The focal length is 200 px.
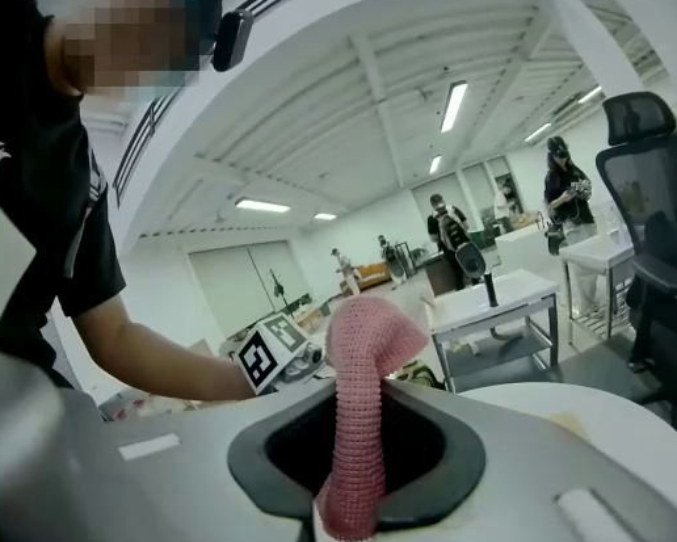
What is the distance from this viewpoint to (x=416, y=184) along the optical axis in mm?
5291

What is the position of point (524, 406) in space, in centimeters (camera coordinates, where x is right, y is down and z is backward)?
(29.0, 22.0, -19.6)

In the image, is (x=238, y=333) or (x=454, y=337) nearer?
(x=454, y=337)

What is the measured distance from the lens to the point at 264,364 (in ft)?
0.737

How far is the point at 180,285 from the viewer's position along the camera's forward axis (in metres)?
2.865

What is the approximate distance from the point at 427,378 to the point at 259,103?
8.830ft

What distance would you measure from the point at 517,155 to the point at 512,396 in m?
6.964

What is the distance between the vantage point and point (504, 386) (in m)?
0.250

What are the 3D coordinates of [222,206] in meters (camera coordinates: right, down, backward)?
(-1.892, -1.032, -2.957)

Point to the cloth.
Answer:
(361,399)

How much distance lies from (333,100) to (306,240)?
4.602 meters

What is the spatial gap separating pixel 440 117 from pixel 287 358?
385.8cm

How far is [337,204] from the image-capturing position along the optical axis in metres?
5.233

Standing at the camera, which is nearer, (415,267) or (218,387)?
(218,387)

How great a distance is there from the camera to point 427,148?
3.548m

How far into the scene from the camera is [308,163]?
2.885m

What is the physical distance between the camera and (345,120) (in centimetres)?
205.6

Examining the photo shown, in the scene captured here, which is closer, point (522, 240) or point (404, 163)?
point (522, 240)
